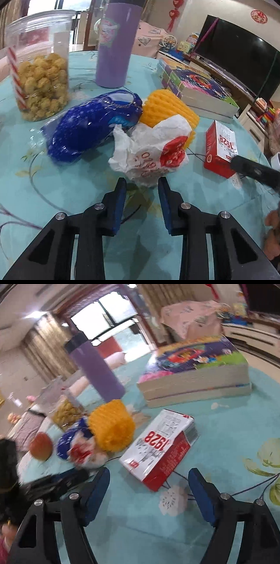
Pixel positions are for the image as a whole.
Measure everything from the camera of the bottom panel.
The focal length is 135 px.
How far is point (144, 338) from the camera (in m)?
2.908
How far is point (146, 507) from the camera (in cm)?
12.2
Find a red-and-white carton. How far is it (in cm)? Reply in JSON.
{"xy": [162, 448], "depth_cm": 12.4}
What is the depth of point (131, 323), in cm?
265.5
